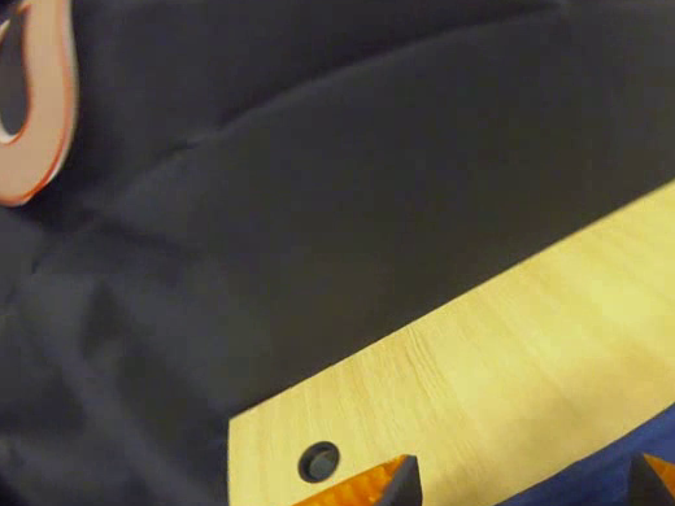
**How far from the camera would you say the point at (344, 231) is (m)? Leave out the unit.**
0.396

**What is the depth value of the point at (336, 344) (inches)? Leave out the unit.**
17.6

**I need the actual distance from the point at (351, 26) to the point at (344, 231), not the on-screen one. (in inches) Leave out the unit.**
8.4

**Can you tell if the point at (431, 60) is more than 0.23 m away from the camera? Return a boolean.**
True

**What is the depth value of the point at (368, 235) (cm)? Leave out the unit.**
39.9

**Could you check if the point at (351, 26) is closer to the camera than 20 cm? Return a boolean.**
False

